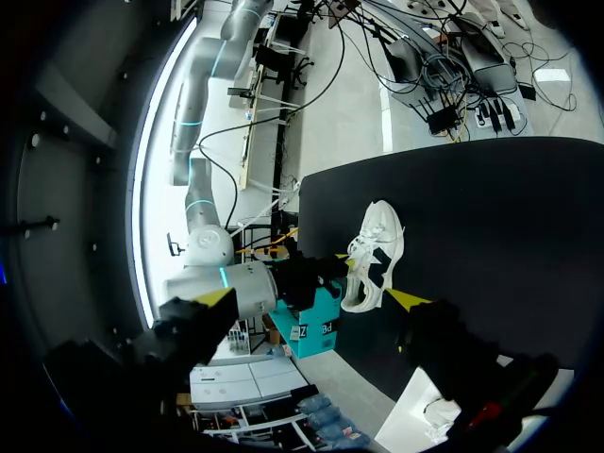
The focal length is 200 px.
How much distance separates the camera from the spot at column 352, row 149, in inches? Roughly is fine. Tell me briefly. Roughly 70 inches.
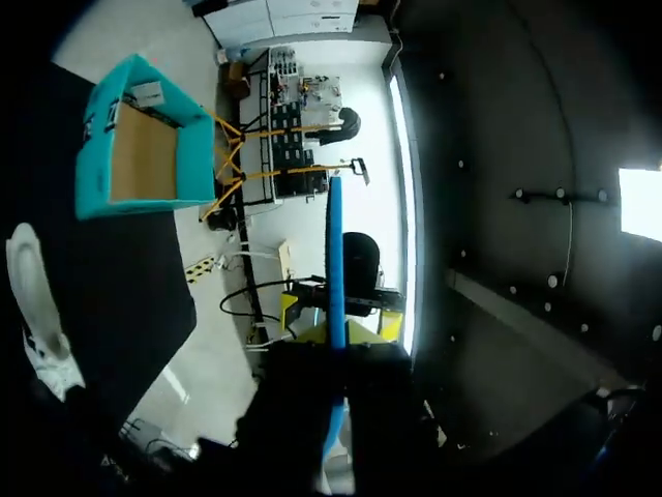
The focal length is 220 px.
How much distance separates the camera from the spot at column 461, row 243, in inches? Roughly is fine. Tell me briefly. Roughly 121 inches.
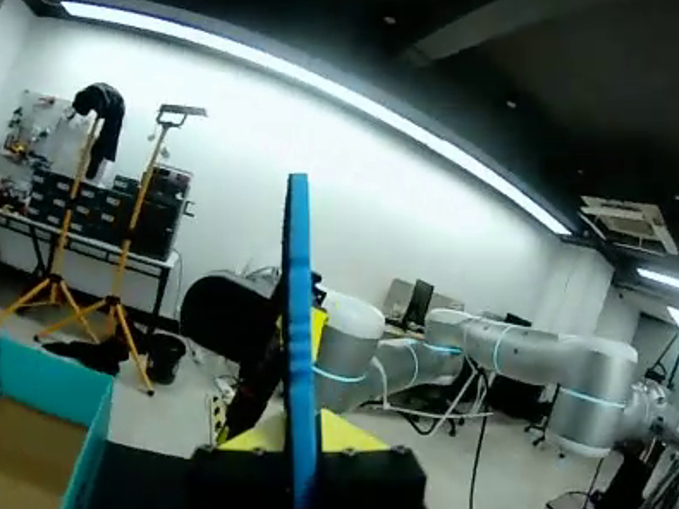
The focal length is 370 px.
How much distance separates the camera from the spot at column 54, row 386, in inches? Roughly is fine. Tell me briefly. Roughly 20 inches.
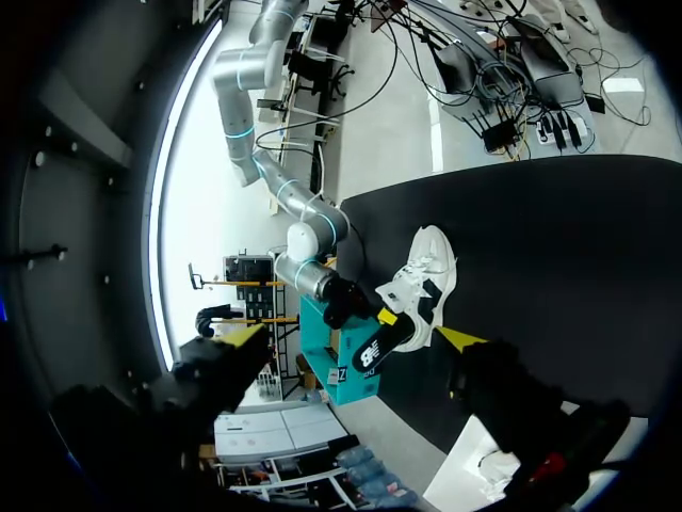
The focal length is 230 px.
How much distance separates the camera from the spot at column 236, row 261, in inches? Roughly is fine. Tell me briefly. Roughly 106 inches.
